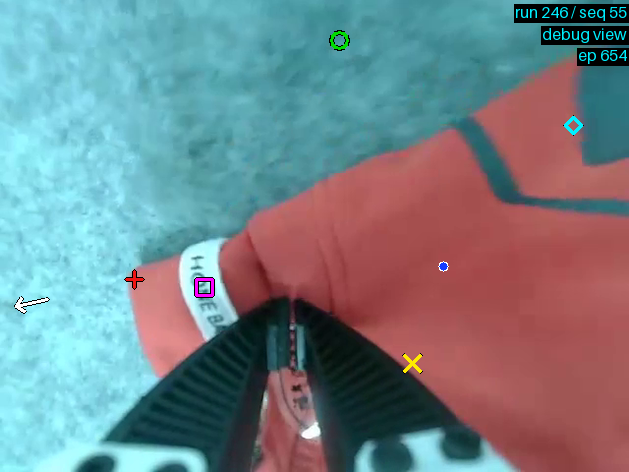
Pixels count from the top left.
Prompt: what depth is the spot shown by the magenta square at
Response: It's 4.4 inches away.

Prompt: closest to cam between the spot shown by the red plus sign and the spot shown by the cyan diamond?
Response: I'd say the spot shown by the cyan diamond.

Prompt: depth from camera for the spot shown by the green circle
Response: About 3.9 inches from the camera.

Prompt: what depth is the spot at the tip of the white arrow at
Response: Estimated at 4.9 inches.

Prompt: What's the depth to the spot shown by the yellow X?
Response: It's about 4.6 inches away.

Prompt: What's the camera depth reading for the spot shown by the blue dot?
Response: Around 4.3 inches.

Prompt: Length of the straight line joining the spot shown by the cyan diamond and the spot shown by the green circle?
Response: It comes to 2.2 inches.

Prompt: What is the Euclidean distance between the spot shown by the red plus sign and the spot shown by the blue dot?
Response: Around 3.1 inches.

